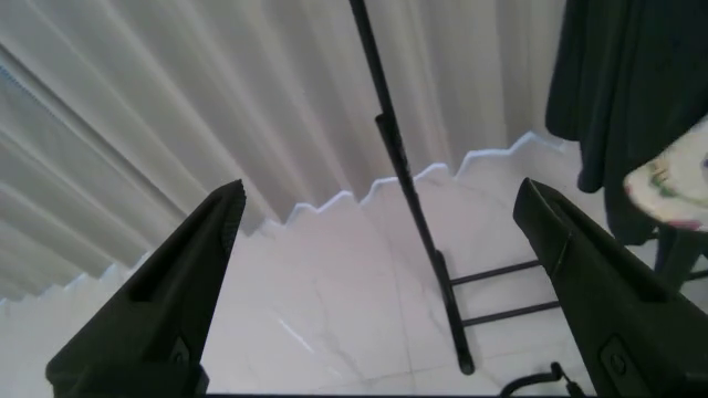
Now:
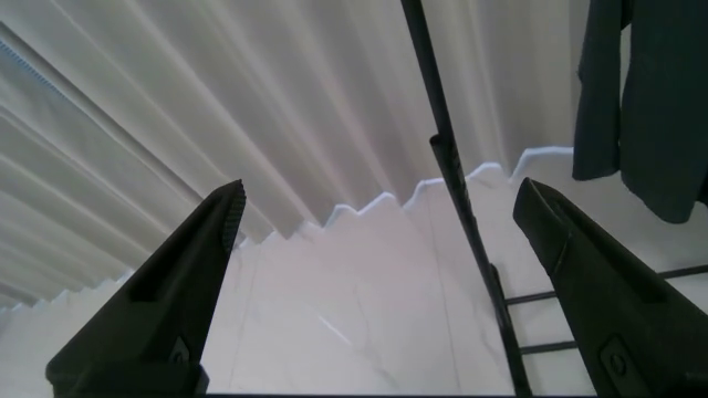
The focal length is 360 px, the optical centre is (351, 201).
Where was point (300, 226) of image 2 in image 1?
[262, 224]
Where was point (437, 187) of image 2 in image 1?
[391, 185]
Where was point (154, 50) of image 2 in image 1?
[123, 46]
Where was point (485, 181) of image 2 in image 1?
[433, 180]
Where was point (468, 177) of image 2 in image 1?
[417, 176]
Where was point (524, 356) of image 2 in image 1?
[466, 328]
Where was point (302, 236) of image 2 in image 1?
[263, 234]
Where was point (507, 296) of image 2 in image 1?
[451, 278]
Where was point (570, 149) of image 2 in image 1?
[506, 151]
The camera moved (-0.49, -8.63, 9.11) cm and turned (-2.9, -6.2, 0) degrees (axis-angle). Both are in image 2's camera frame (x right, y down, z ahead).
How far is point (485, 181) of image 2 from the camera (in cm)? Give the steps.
Same point in image 1: (433, 180)
Lens distortion: small
Corrected for the turn = (433, 180) rotated by (2.9, 6.2, 0) degrees = (476, 161)
Parallax in y = 161 − 181 = -20 px
Pixels from centre = 161 − 201 = -40 px
Depth = (focal length × move down − pixels from centre × move ahead) / parallax = (360 × (-8.63) − (-40) × 9.11) / (-20) = (-3106.8 − (-364.4)) / (-20) = -2742.4 / (-20) = 137.1 cm
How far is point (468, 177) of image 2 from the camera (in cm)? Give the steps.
Same point in image 1: (417, 176)
Lens distortion: small
Corrected for the turn = (417, 176) rotated by (2.9, 6.2, 0) degrees = (459, 157)
Parallax in y = 157 − 177 = -20 px
Pixels from centre = 157 − 201 = -44 px
Depth = (focal length × move down − pixels from centre × move ahead) / parallax = (360 × (-8.63) − (-44) × 9.11) / (-20) = (-3106.8 − (-400.84)) / (-20) = -2705.96 / (-20) = 135.3 cm
